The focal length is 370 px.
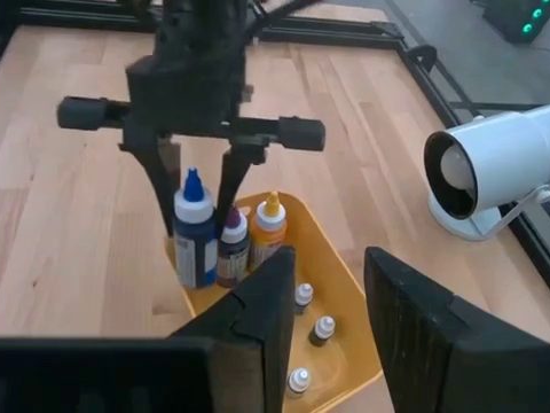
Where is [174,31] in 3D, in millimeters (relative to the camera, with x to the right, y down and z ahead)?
(-61, -107, 232)

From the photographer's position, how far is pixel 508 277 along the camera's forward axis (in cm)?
45.4

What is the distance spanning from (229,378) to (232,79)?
0.203m

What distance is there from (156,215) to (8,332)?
0.175 meters

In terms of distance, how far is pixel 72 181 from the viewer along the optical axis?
1.529 ft

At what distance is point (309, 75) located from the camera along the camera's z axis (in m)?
0.684

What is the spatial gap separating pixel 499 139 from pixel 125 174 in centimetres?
44.1

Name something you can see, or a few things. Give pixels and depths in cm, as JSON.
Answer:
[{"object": "blue food coloring bottle", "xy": [194, 235], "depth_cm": 28.4}]

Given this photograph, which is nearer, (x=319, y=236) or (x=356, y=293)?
(x=356, y=293)

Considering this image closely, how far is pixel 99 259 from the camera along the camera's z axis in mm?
406

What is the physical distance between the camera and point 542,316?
425 mm

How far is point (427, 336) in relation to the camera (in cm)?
6.6

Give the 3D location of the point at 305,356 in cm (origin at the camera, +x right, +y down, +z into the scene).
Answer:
(3.0, 14.6, 36.5)

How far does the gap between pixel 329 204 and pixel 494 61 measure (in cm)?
281.6

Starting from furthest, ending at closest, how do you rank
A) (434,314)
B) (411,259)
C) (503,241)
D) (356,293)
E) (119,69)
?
(119,69), (503,241), (411,259), (356,293), (434,314)

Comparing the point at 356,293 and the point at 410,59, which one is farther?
the point at 410,59

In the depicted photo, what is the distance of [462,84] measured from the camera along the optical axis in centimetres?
236.1

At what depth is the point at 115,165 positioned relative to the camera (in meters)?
0.490
